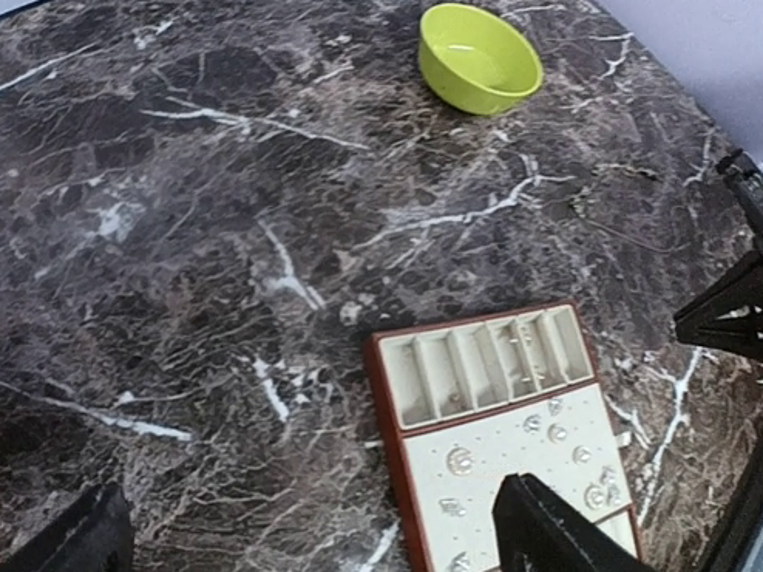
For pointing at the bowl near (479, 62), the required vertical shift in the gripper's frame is up.
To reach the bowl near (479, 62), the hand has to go right.
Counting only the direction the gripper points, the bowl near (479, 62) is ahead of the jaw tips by 0.42 m.
